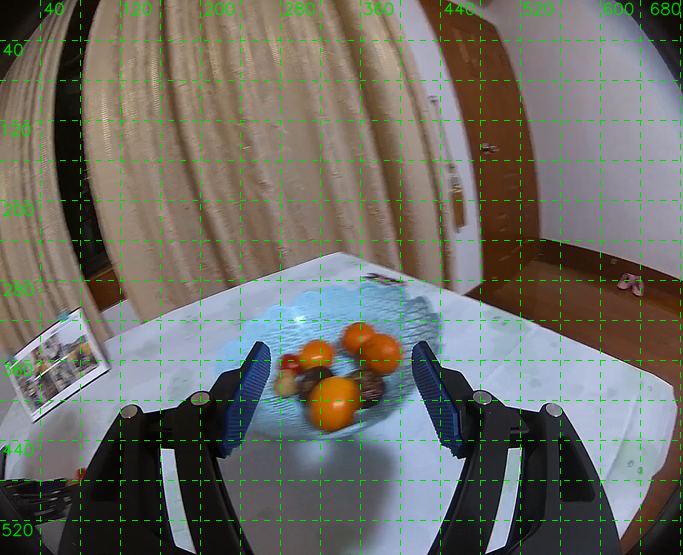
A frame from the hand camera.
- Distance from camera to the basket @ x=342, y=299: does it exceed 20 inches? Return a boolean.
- false
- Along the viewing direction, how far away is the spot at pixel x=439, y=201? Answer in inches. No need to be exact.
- Along the camera's viewing axis, the spot at pixel x=439, y=201 is 36 inches out.
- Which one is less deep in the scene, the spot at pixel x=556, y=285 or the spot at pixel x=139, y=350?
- Of the two, the spot at pixel x=556, y=285 and the spot at pixel x=139, y=350, the one nearest the camera is the spot at pixel x=139, y=350.
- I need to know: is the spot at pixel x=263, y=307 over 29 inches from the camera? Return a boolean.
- false
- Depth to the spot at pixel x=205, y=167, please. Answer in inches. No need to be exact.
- The spot at pixel x=205, y=167 lies at roughly 23 inches from the camera.
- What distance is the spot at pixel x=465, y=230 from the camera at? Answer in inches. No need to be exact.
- Seen from the camera, the spot at pixel x=465, y=230 lies at a depth of 51 inches.
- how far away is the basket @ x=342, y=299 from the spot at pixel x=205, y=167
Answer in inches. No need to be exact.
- The spot at pixel x=205, y=167 and the basket @ x=342, y=299 sit about 21 inches from each other.
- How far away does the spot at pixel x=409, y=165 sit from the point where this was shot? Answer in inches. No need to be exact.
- The camera sees the spot at pixel x=409, y=165 at a depth of 33 inches.
